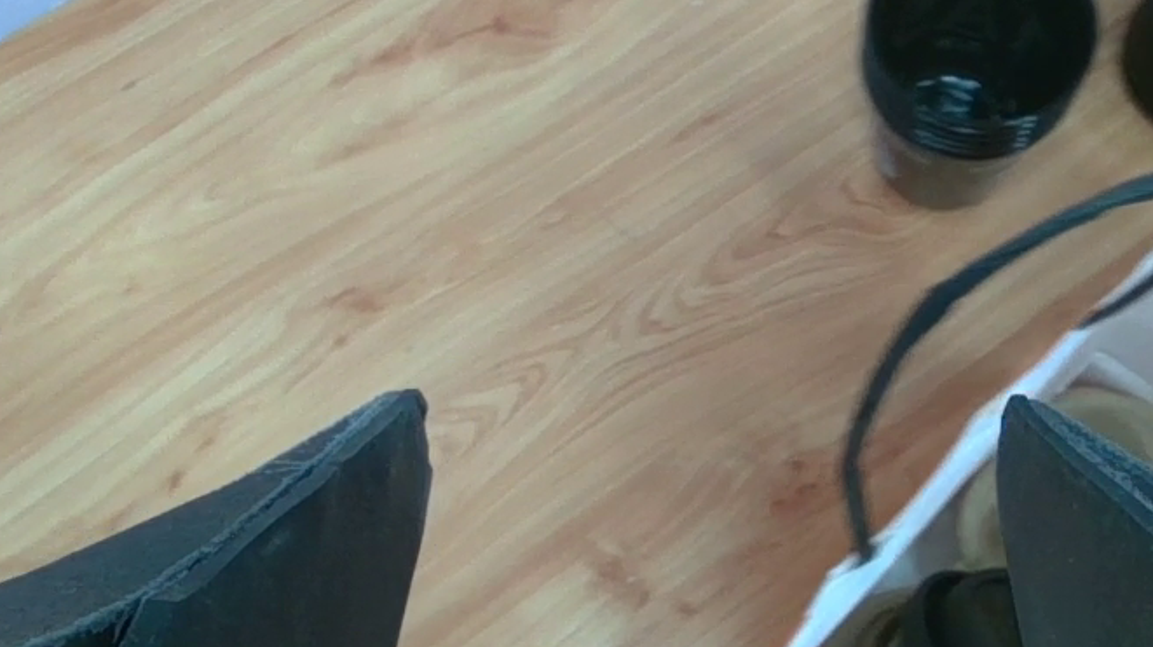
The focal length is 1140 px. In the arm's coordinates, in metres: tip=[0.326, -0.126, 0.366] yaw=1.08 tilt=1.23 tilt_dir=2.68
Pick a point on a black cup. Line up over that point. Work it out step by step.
Black cup: pixel (982, 2)
Spot straight below the gripper: (780, 625)
Gap right in the picture ≈ 0.092 m
Gap up in the picture ≈ 0.249 m
Picture right, in the arm's axes = (cos(yaw), sin(yaw)) = (cos(1.08), sin(1.08)) = (0.471, 0.882)
Picture up, in the arm's axes = (-sin(yaw), cos(yaw)) = (-0.882, 0.471)
Move = gap right × picture right + gap up × picture up = 0.092 × (0.471, 0.882) + 0.249 × (-0.882, 0.471) = (-0.176, 0.198) m
Target = tip + move = (0.326, -0.126) + (-0.176, 0.198) = (0.150, 0.072) m
Distance to move = √((-0.176)² + 0.198²) = 0.265 m
Lined up before moving (within 0.02 m)? 0.265 ≥ 0.02, so no
